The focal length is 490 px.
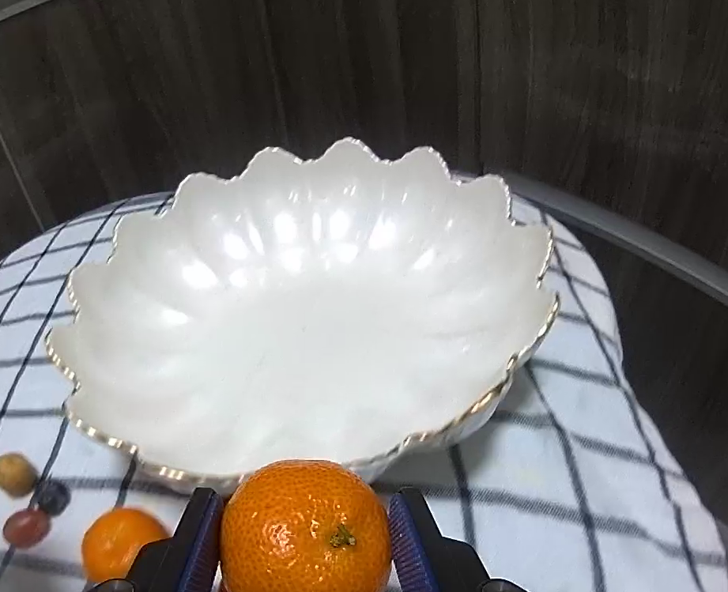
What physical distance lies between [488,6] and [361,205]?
304 mm

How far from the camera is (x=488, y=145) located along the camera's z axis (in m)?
0.564

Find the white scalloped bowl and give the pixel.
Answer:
(108, 297)

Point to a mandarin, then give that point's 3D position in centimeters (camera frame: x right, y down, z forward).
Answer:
(305,548), at (-1.1, 5.3, 9.2)

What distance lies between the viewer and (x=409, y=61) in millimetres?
570

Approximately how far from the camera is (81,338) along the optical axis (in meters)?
0.242

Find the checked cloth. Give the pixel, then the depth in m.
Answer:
[576, 456], 0.214 m

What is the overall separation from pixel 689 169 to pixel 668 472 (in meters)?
0.332

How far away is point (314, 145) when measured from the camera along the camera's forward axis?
0.795m

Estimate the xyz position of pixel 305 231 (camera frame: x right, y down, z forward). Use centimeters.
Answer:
(-4.3, -4.9, 36.5)

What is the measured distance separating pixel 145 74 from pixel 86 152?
139 mm

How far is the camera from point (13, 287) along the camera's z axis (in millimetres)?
383

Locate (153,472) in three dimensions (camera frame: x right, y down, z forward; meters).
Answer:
(-0.075, 0.062, 0.155)

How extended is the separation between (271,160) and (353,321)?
0.493 feet

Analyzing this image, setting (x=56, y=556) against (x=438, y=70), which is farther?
(x=438, y=70)

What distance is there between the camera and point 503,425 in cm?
23.7

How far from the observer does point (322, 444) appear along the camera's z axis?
0.758 feet

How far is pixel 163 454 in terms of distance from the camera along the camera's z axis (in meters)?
0.200

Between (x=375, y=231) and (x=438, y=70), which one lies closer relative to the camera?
(x=375, y=231)
